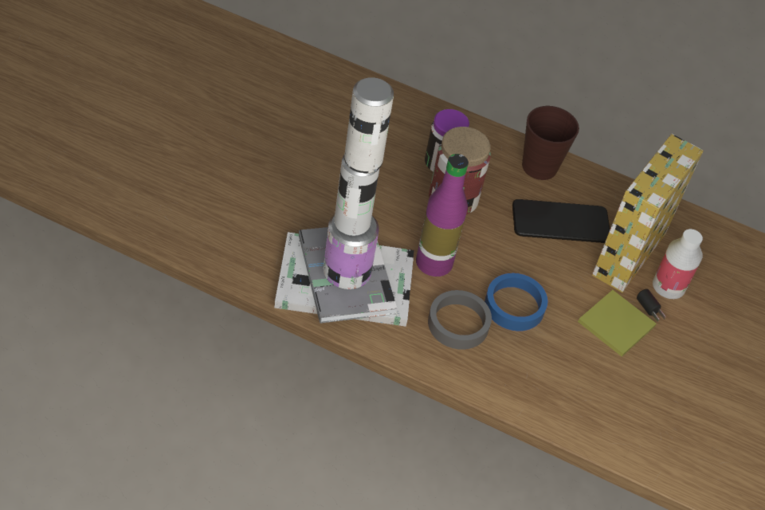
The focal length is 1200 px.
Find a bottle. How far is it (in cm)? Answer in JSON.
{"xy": [679, 265], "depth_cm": 185.9}
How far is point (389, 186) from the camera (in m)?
2.005
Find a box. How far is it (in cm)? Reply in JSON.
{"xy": [646, 212], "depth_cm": 177.9}
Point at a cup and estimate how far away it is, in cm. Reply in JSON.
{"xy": [543, 151], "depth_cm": 199.2}
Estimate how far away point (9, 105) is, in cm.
202.2
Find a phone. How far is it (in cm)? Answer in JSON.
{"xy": [560, 221], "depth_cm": 198.8}
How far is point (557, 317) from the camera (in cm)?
186.9
